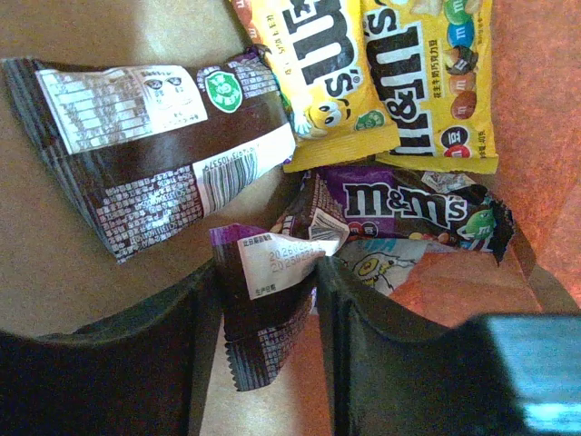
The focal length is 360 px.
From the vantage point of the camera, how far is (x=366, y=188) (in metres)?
0.207

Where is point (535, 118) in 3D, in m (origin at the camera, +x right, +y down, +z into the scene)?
(0.109, -0.046, 0.158)

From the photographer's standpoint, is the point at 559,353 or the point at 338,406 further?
the point at 338,406

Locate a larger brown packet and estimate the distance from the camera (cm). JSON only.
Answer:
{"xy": [154, 136], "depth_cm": 11.2}

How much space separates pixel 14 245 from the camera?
0.094m

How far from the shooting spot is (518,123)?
0.547 feet

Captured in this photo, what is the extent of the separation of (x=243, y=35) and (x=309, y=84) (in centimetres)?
3.7

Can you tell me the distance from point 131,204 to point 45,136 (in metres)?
0.029

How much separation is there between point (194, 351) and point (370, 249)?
0.422ft

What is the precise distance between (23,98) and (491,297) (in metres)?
0.207

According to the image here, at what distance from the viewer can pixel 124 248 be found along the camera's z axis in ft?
0.373

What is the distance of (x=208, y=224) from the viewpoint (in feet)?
0.513

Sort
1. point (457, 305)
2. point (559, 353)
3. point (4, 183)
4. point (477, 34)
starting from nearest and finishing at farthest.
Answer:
point (559, 353) < point (4, 183) < point (477, 34) < point (457, 305)

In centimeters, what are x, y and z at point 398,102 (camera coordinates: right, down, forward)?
(5.3, -5.8, 17.3)

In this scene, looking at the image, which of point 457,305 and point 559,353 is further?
point 457,305

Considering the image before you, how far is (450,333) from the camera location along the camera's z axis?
4.1cm

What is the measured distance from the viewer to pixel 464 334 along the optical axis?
4.0cm

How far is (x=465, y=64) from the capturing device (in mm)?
154

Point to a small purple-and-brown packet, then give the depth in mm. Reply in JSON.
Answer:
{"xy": [263, 309], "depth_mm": 128}
